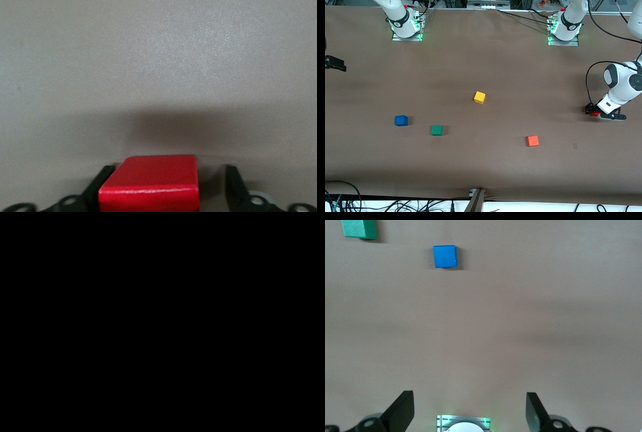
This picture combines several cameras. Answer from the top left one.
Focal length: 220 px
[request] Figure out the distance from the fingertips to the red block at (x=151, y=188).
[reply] Estimated at 60 millimetres.
